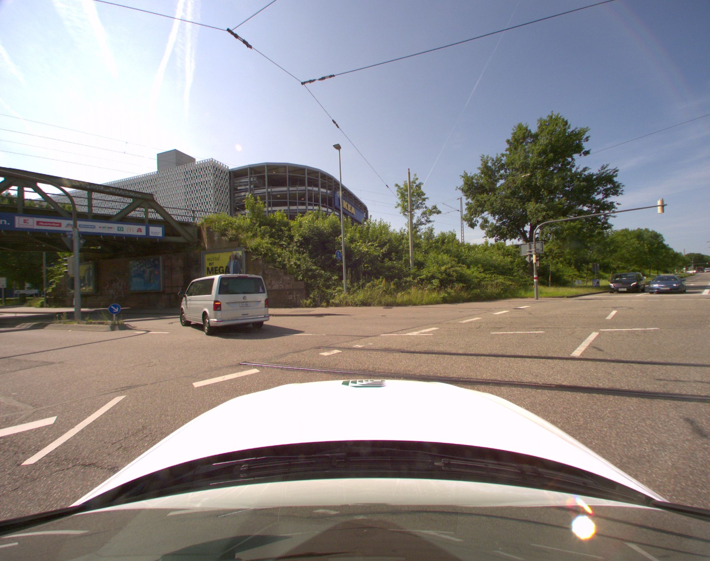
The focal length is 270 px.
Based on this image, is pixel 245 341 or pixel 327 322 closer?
pixel 245 341

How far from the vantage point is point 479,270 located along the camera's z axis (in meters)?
23.6

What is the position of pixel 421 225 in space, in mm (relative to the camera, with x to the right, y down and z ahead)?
(6366, -5430, 27587)

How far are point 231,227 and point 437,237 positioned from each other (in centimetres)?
2271

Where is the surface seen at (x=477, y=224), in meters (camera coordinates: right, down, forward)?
(16.24, -7.38, 36.74)

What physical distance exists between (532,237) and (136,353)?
40.6 meters

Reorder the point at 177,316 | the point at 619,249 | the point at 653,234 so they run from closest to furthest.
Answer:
1. the point at 177,316
2. the point at 619,249
3. the point at 653,234

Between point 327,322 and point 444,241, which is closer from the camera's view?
point 327,322

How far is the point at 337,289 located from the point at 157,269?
15.1 meters

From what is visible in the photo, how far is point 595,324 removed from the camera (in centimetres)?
817

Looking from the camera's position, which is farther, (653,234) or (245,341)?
(653,234)

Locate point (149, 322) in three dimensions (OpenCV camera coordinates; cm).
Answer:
(-1031, 213, 1304)

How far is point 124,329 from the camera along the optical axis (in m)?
10.6

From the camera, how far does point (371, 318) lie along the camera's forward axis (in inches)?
467

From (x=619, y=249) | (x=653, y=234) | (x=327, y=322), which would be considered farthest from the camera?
(x=653, y=234)

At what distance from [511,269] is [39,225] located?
36.6 m

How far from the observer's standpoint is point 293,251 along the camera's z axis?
20.4 meters

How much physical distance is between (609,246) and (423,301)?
37181mm

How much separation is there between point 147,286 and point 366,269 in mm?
17980

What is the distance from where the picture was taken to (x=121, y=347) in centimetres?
741

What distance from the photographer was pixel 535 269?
37.7 meters

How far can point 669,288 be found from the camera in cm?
2030

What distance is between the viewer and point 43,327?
11.7m
